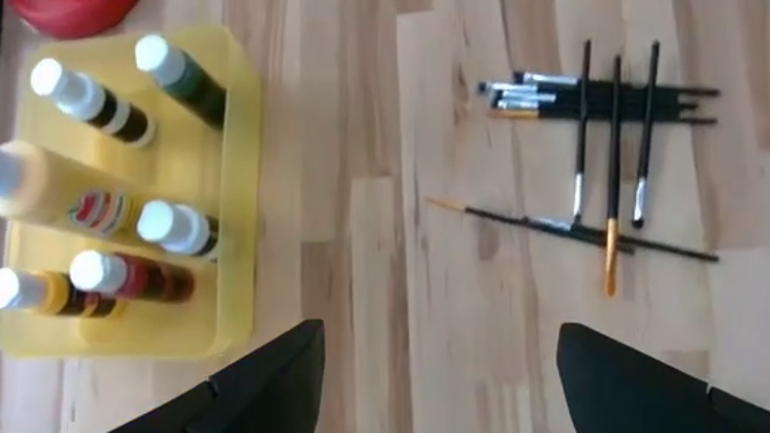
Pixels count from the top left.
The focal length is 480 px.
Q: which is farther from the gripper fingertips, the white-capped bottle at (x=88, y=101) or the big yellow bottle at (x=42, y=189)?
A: The white-capped bottle.
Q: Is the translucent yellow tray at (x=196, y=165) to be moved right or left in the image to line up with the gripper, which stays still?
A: Right.
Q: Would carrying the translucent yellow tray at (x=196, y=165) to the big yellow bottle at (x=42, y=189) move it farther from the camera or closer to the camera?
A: Closer.
